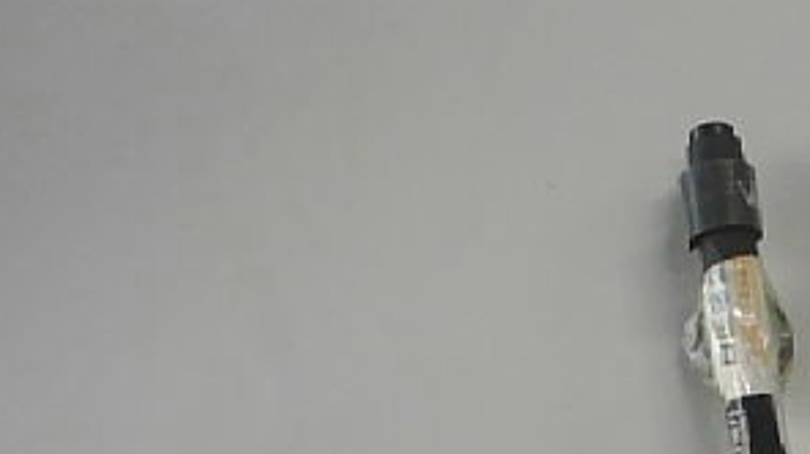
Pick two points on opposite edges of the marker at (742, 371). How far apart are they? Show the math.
Real size ~ 2.2 cm
Edge pixels: (702, 373), (787, 370)
Apparent size = sqrt((787 - 702)**2 + (373 - 370)**2) = 85 px
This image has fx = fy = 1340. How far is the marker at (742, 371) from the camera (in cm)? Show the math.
Depth = focal length * real size / apparent size = 1340 * 2.2 / 85 = 34.7 cm
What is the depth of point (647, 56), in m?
0.40
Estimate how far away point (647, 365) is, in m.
0.38
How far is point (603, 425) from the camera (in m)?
0.37
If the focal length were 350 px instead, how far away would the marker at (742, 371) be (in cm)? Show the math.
Depth = focal length * real size / apparent size = 350 * 2.2 / 85 = 9.1 cm
